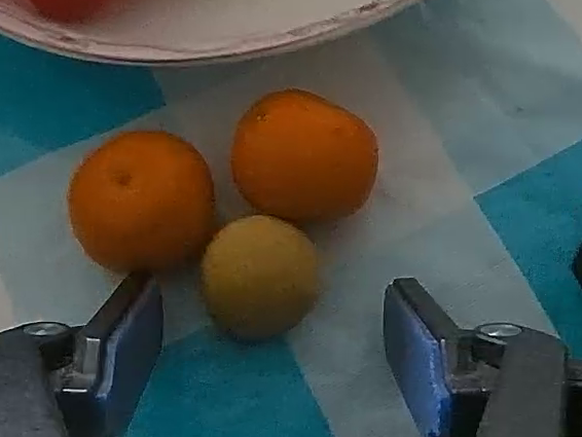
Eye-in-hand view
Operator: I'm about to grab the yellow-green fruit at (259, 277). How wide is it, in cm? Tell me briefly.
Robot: Measured across, the yellow-green fruit at (259, 277) comes to 2.5 centimetres.
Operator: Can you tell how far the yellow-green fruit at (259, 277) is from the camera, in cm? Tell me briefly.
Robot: The yellow-green fruit at (259, 277) lies at roughly 15.6 centimetres from the camera.
